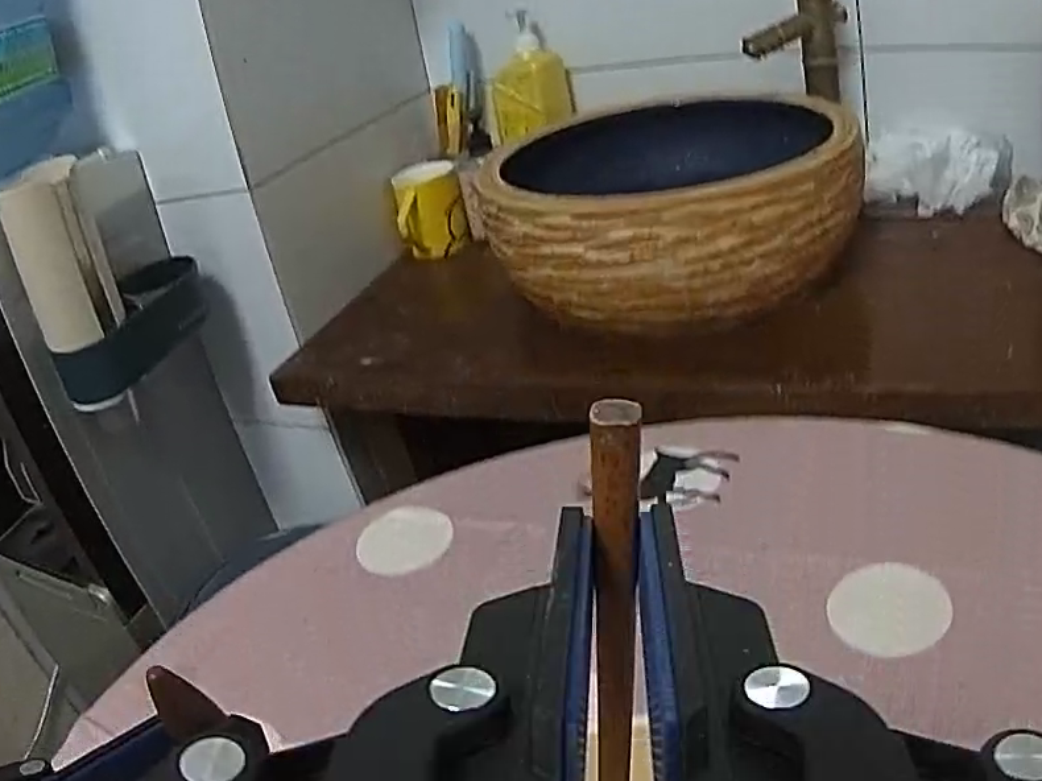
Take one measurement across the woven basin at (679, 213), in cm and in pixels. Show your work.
True span: about 34.5 cm
Edges: (488, 237), (862, 192)
Apparent span = sqrt((862 - 488)^2 + (237 - 192)^2) = 377 px
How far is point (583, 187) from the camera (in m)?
0.908
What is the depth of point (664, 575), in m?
0.102
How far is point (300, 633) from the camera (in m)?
0.468
